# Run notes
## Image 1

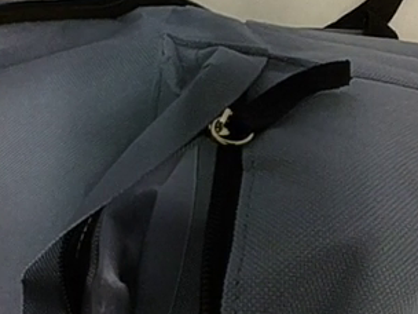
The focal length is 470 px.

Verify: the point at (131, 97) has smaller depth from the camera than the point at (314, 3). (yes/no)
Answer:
Yes
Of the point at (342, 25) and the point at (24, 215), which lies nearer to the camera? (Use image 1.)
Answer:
The point at (24, 215)
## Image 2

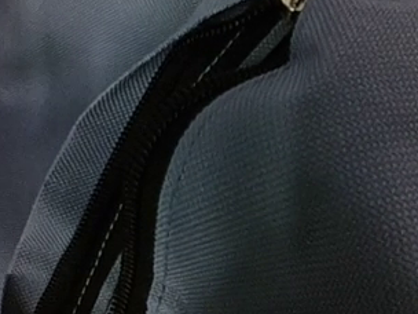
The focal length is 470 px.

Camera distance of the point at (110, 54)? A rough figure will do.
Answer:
16 cm
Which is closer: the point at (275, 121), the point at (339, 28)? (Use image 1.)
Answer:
The point at (275, 121)
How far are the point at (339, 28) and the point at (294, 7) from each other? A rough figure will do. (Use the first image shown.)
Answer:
4 cm
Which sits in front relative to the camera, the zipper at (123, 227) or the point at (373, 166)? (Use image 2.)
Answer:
The point at (373, 166)
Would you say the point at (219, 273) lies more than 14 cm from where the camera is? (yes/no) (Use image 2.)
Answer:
No
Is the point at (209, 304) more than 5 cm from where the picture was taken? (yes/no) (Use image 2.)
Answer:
Yes
